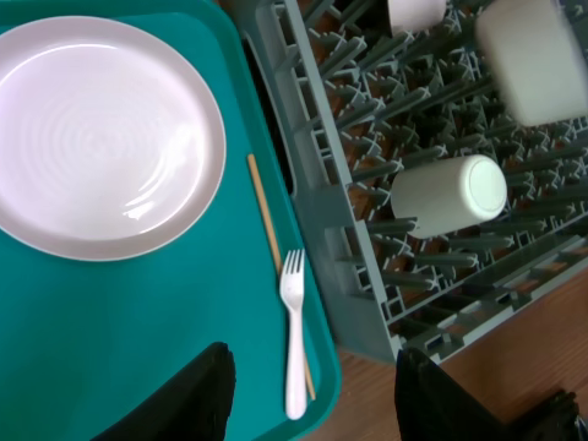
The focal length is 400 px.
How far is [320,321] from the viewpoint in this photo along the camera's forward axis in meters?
0.374

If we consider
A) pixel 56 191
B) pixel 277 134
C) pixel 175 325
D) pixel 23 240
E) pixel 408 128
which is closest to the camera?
pixel 23 240

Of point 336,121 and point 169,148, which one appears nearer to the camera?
point 169,148

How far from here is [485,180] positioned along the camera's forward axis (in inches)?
12.79

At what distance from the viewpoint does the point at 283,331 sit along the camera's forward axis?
375mm

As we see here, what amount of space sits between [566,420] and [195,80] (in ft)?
1.949

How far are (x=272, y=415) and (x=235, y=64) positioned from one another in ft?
1.057

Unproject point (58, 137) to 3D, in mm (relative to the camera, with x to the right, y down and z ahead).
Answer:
(-179, -63, 312)

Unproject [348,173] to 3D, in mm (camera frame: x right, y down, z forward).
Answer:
(41, -35, 296)

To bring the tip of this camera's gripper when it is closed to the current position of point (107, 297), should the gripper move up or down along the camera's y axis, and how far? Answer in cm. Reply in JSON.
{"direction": "down", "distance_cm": 2.7}

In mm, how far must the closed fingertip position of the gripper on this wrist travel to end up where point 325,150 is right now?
239

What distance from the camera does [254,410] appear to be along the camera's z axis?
36.1 cm

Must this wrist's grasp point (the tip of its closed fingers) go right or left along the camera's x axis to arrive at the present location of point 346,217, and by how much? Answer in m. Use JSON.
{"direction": "right", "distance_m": 0.036}

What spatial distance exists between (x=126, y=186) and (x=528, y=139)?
47.0cm

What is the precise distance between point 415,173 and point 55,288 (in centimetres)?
31.5

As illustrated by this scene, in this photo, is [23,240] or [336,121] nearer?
[23,240]

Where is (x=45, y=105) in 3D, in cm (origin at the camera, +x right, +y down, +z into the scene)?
(-18.7, -8.6, 30.9)

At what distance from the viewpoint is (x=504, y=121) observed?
476mm

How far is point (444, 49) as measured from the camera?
43.9cm

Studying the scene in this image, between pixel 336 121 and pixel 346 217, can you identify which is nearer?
pixel 346 217

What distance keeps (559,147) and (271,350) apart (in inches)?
18.36

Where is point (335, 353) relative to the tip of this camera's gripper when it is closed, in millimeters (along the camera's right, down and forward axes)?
(35, 93, 284)

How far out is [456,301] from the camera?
1.339 ft

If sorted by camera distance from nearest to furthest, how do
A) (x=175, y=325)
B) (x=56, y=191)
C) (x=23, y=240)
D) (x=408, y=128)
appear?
(x=23, y=240), (x=56, y=191), (x=175, y=325), (x=408, y=128)

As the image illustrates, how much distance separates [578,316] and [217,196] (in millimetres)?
534

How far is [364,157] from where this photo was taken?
1.323 feet

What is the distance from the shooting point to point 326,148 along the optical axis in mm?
314
